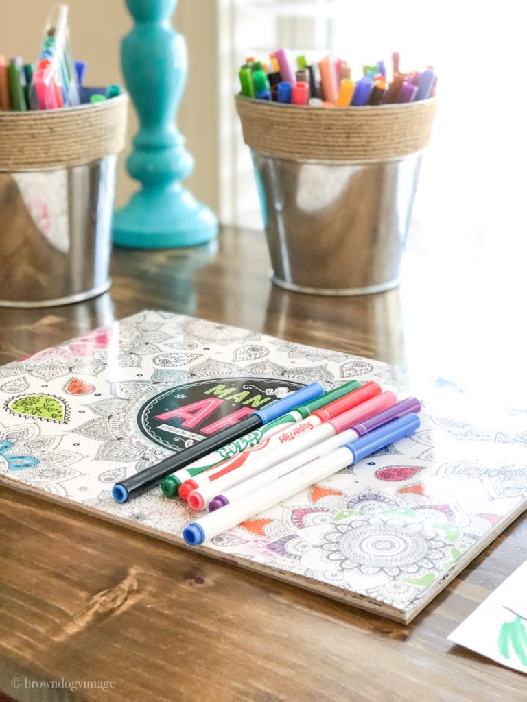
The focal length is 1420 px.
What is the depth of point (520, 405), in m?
0.737
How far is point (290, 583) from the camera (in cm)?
59.2
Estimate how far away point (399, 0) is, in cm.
119.1
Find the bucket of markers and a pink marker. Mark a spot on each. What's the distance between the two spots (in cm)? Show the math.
Bucket of markers: at (337, 186), depth ≈ 90.6 cm
Pink marker: at (291, 449), depth ≈ 66.4 cm
Gap in the image plane ≈ 15.5 cm
Depth gap = 90.6 - 66.4 = 24.2 cm
Total distance = √(gap in the image plane² + depth gap²) = √(15.5² + 24.2²) = 28.7 cm
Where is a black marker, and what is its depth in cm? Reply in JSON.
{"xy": [213, 443], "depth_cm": 67.4}
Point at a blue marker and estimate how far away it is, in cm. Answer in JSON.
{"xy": [296, 480], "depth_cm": 64.3}
